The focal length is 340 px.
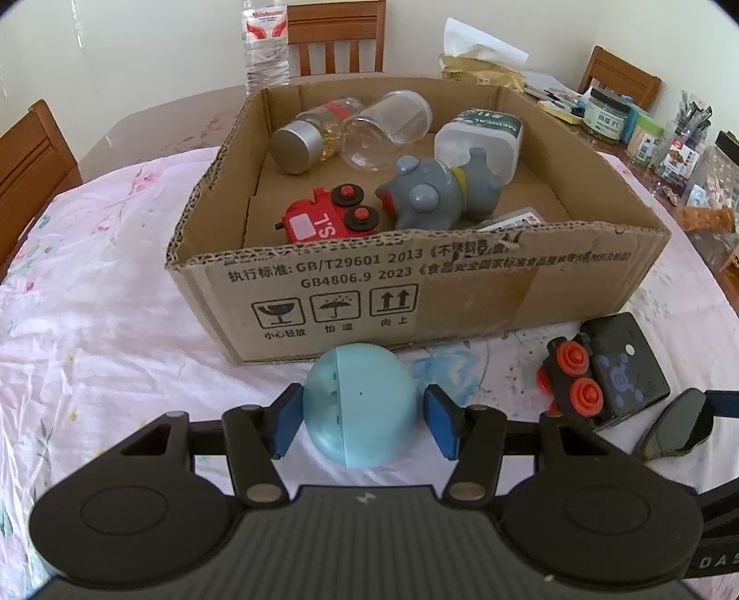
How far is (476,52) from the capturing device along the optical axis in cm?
38.1

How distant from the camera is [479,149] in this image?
0.192 metres

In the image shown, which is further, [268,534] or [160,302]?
[160,302]

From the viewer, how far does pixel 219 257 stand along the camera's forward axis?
0.368ft

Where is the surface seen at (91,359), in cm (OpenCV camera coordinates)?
(-17.2, 3.1, 16.4)

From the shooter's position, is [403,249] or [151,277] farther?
[151,277]

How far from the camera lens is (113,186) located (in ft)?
0.934

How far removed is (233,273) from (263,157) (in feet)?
0.658

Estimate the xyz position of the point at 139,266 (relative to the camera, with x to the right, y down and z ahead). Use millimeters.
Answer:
(-165, -32, 211)

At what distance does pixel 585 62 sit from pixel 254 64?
1494 millimetres

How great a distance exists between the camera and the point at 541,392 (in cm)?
16.4

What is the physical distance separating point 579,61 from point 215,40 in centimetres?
145.9

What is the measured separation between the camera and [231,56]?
88.1 cm

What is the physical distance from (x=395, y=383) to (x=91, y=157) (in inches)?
22.06

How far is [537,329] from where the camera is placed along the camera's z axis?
0.608 feet

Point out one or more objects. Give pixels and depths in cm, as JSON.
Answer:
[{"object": "cardboard box", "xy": [416, 286], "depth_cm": 13.7}, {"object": "red toy train", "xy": [324, 222], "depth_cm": 17.5}, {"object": "white bottle", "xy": [481, 139], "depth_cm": 22.1}, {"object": "grey elephant toy", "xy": [434, 199], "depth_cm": 18.0}, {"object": "light blue egg-shaped case", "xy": [365, 406], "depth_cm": 13.1}]

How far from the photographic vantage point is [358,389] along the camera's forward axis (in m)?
0.135

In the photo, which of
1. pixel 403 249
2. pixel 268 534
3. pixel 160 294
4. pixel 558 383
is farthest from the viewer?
pixel 160 294
